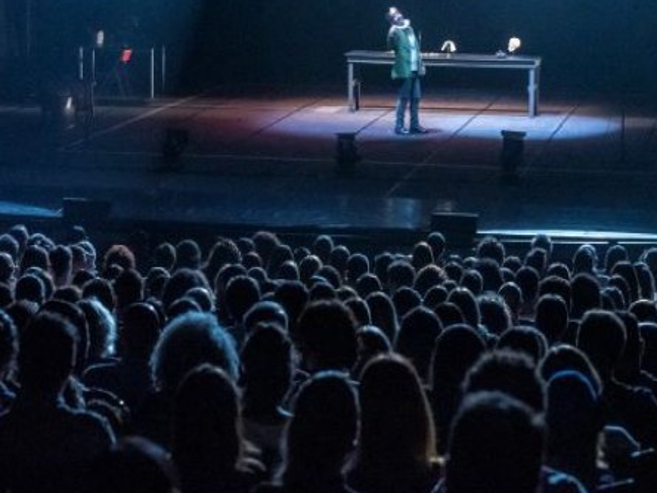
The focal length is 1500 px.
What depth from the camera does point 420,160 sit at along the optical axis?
55.4 ft

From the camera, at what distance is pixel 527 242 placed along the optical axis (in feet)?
41.8

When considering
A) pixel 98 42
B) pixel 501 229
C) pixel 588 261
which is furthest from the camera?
pixel 98 42

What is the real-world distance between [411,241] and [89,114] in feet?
22.4

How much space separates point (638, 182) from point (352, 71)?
246 inches

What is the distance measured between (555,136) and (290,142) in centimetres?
336

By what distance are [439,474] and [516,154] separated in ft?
38.0

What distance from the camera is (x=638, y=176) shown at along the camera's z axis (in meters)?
16.0

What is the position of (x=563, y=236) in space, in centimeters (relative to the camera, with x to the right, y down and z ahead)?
(206, -8, 1309)

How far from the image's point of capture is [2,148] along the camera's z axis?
58.5ft

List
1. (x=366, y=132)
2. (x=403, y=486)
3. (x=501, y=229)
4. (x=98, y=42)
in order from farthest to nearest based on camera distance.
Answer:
(x=98, y=42)
(x=366, y=132)
(x=501, y=229)
(x=403, y=486)

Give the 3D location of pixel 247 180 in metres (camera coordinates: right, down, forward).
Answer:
(-0.86, -0.69, 15.82)

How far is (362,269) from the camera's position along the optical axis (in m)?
9.18

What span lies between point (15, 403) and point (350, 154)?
1177 cm

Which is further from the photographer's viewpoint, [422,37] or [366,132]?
[422,37]

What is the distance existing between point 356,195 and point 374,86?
1043 cm

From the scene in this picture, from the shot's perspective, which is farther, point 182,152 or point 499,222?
point 182,152

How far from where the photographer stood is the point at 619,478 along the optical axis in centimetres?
464

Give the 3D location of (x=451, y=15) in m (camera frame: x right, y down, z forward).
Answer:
(2.11, -3.98, 25.70)

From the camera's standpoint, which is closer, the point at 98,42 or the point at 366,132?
the point at 366,132

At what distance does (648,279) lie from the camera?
8912 millimetres

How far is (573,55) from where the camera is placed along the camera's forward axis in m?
25.2

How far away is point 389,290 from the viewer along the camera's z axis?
345 inches
